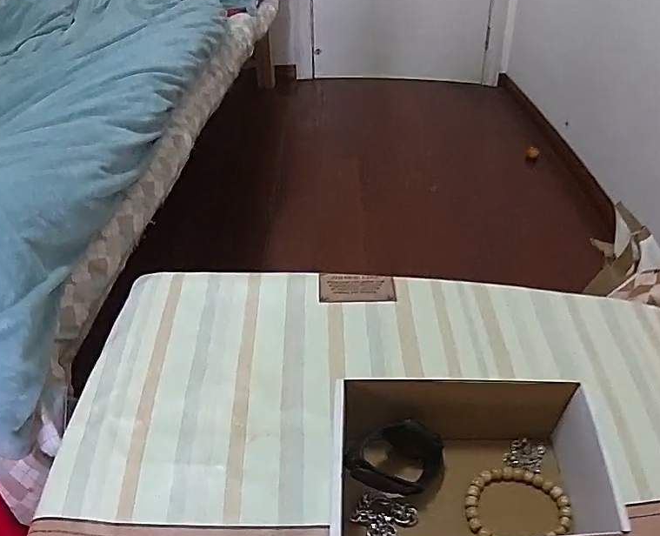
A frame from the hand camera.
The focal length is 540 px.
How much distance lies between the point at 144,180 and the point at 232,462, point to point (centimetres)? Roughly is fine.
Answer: 49
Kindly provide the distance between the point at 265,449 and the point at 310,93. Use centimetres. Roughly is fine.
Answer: 208
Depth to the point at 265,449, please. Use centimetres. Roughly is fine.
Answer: 38
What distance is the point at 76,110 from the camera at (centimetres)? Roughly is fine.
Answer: 65
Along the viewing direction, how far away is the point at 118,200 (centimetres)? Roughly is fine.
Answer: 64
